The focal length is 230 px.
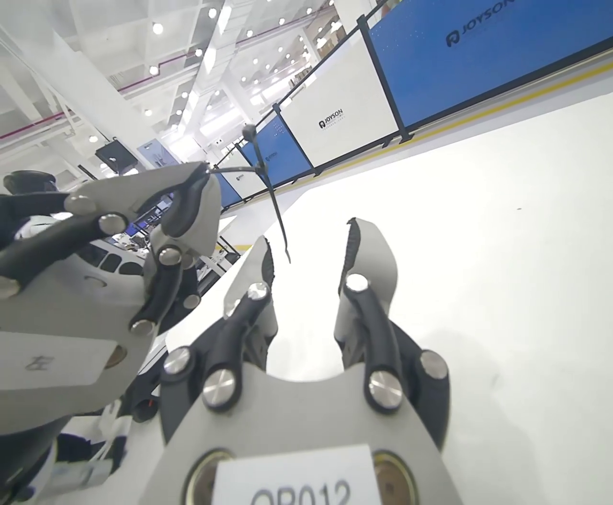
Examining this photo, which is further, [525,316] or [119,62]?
[119,62]

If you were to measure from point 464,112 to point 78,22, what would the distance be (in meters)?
6.07

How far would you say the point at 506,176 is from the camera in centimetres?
26.6

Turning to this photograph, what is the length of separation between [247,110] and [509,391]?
6807 mm

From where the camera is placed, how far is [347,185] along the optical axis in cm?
54.5

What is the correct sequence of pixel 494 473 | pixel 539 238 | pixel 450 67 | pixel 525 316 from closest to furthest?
pixel 494 473 → pixel 525 316 → pixel 539 238 → pixel 450 67

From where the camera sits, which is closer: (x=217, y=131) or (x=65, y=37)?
(x=65, y=37)

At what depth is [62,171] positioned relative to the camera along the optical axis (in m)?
4.88

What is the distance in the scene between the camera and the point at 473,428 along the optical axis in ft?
0.43

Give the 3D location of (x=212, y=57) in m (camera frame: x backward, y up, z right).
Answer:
(-5.110, 4.411, -2.332)

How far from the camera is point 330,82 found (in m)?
2.19

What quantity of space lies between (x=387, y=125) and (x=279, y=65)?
5.06 meters

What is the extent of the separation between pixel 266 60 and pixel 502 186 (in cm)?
704.9

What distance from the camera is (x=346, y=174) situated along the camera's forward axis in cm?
238.4

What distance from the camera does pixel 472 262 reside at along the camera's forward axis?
212 mm

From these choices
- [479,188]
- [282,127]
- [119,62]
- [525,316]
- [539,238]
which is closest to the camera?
[525,316]

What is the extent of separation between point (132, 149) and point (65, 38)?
1.98 meters

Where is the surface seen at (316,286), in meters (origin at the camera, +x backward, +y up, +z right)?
(-0.323, -0.066, 0.011)

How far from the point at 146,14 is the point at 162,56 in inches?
34.27

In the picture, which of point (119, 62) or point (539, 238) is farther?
point (119, 62)

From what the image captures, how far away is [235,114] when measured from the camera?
575.4 cm

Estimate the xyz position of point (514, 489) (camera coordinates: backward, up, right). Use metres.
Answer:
(-0.106, -0.126, 0.103)

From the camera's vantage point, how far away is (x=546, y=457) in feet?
0.35
